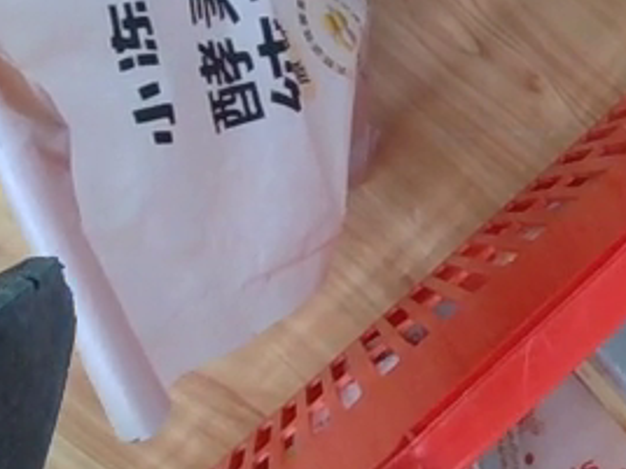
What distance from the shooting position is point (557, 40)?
0.47 meters

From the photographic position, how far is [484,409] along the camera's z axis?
0.24 metres

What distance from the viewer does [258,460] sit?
398 mm

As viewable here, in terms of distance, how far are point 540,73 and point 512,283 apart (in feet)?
0.59

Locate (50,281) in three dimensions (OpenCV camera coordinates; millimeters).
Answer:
(-36, 6, 140)

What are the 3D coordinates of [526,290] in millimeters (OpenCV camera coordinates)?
(66, 17, 306)

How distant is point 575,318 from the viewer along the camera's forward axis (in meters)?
0.24

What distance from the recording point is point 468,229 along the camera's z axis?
0.48 m

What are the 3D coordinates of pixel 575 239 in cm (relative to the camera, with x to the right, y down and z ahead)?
(8.3, 0.1, 31.4)

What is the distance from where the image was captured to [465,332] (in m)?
0.32

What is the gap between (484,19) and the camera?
469mm

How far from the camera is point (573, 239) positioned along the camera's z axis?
0.32m

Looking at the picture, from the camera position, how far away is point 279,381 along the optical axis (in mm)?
475
